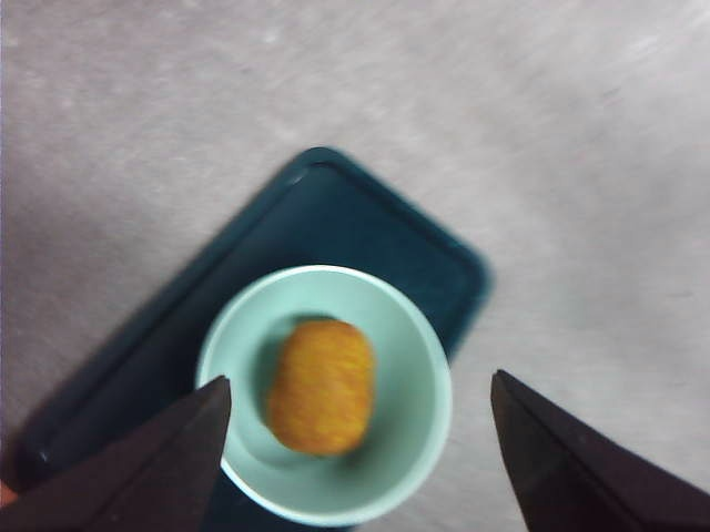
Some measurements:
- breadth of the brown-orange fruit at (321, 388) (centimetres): 5.5
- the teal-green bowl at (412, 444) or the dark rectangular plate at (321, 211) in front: teal-green bowl
